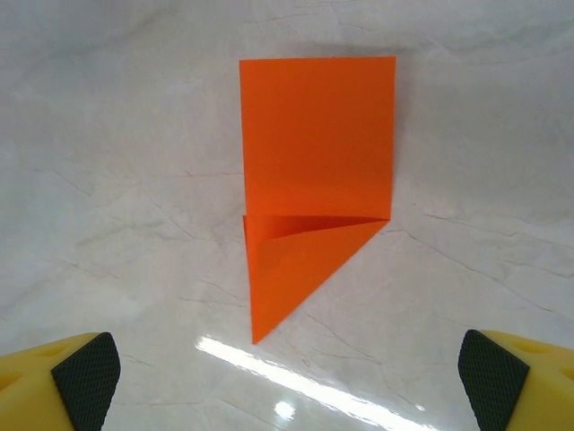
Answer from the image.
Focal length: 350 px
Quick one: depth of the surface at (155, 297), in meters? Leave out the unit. 0.291
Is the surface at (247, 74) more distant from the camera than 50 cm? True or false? False
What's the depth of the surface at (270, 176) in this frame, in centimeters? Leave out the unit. 22.5
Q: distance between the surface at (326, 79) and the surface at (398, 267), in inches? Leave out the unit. 4.9
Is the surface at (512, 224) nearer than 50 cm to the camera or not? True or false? True
